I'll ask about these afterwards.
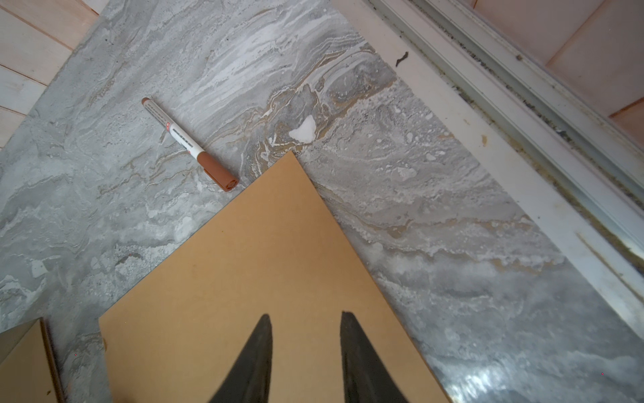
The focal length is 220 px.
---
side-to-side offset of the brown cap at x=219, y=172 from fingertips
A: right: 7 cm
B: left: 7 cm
B: left: 7 cm

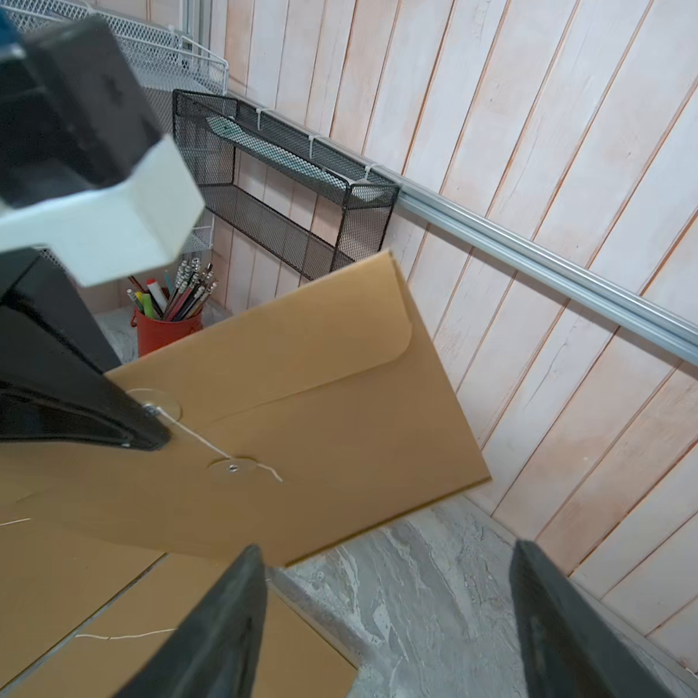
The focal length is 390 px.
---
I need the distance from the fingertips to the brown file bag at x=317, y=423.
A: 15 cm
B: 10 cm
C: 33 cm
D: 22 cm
B: 10 cm

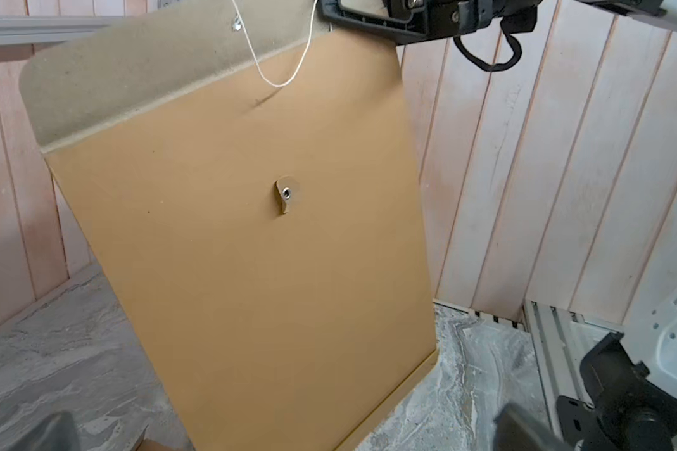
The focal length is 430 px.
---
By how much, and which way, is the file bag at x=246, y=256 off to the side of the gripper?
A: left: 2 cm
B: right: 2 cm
A: left: 2 cm

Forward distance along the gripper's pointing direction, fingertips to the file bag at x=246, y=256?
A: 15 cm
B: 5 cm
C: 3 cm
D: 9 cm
A: 15 cm

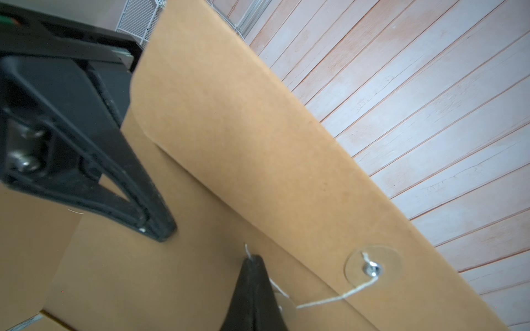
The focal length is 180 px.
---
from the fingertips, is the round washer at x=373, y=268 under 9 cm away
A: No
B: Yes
B: Yes

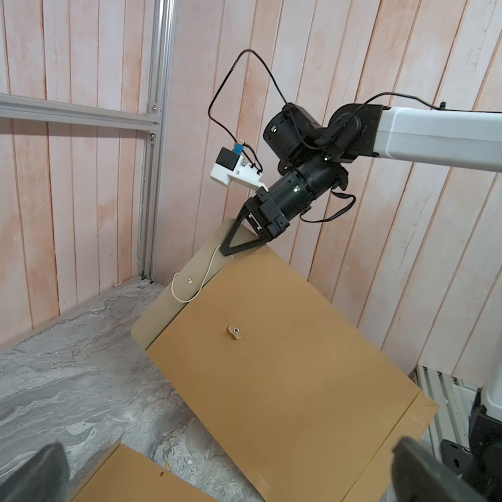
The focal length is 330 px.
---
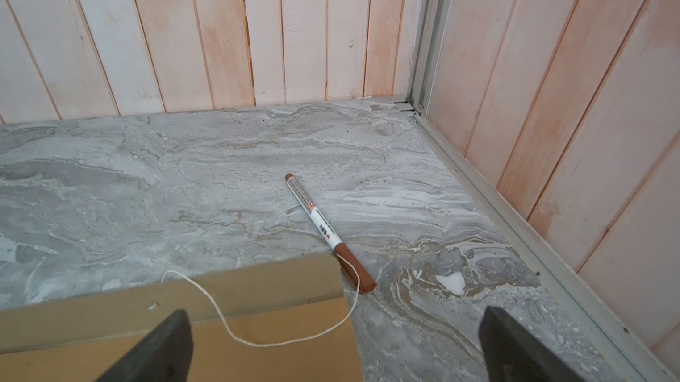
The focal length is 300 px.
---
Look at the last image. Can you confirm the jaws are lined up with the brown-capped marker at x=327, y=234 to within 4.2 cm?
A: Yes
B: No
B: No

